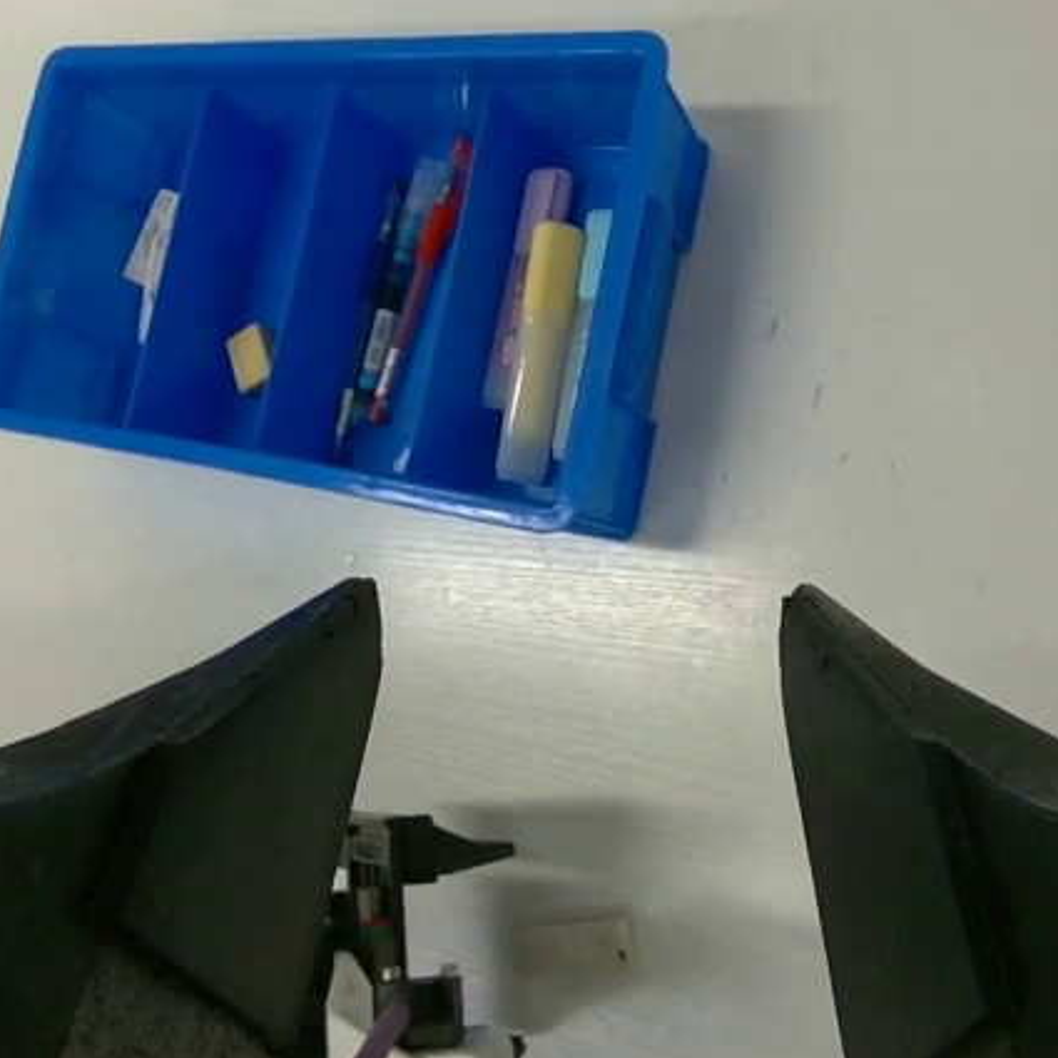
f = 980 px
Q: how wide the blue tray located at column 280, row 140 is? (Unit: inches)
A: 7.7
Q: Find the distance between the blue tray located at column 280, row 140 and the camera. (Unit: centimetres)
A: 52.9
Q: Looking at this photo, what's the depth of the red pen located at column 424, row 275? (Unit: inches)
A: 19.1
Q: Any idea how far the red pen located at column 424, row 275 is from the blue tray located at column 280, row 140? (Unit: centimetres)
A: 13.0
